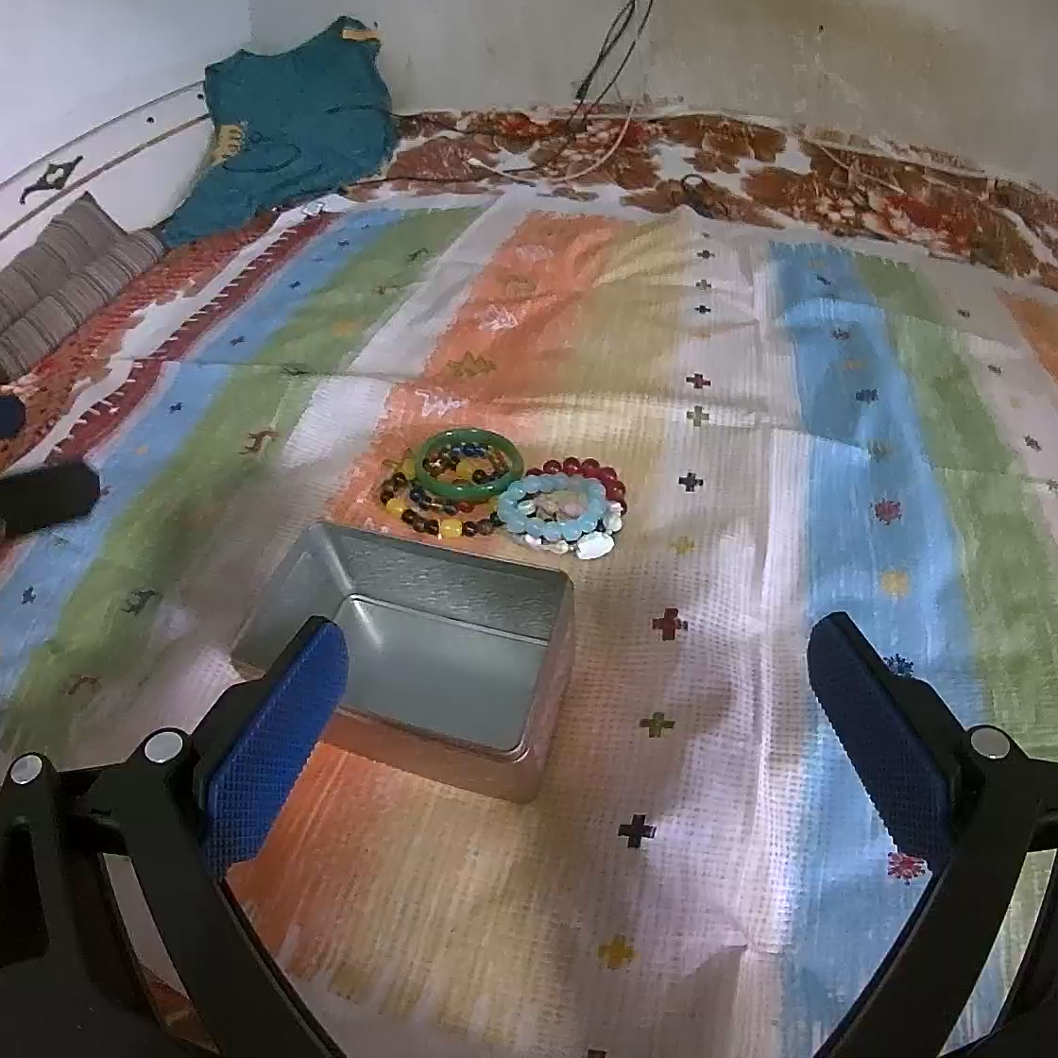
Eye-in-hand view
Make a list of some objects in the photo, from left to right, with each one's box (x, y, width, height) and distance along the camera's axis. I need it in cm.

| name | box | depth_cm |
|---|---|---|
| teal cloth | [161, 16, 235, 231] | 84.0 |
| silver metal loaf pan | [232, 522, 341, 280] | 28.2 |
| light blue bead bracelet | [497, 474, 111, 69] | 35.1 |
| red bead bracelet | [525, 455, 101, 51] | 38.9 |

